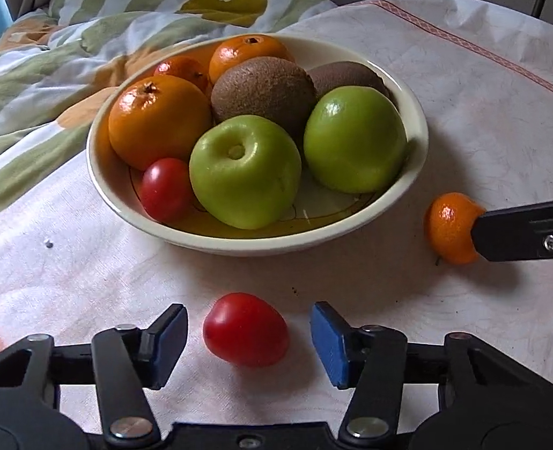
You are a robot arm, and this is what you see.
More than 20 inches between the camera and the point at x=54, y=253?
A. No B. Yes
A.
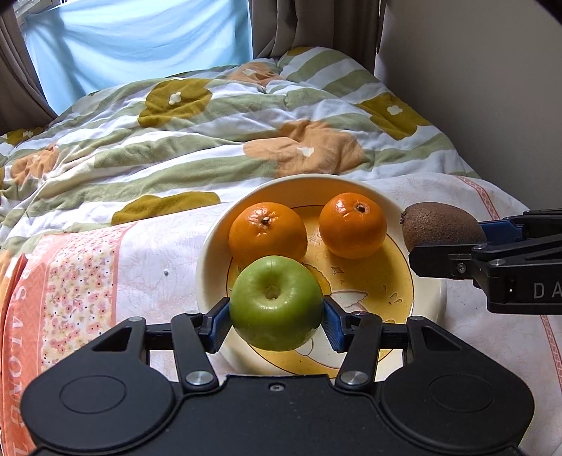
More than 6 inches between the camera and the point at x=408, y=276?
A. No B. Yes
B.
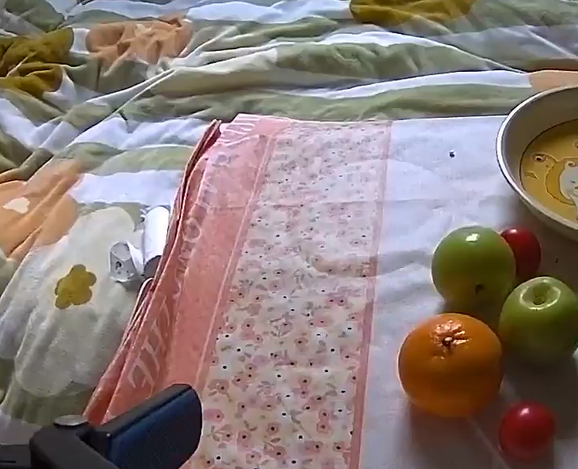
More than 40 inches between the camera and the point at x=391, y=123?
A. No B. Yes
A.
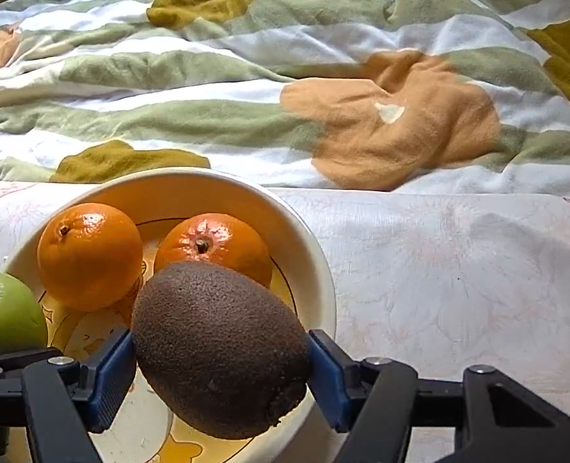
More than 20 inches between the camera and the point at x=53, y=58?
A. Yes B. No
A.
